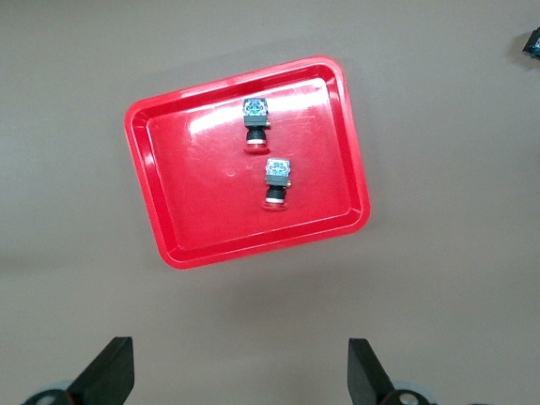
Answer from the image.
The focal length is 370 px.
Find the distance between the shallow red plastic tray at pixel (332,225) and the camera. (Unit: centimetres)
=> 56.1 cm
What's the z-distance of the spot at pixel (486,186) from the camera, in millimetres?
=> 567 mm
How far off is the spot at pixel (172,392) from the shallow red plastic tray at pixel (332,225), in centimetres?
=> 40.4 cm
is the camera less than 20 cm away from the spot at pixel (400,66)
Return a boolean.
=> false
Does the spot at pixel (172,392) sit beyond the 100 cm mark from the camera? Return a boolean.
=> false
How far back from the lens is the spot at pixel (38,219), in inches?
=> 23.2 in
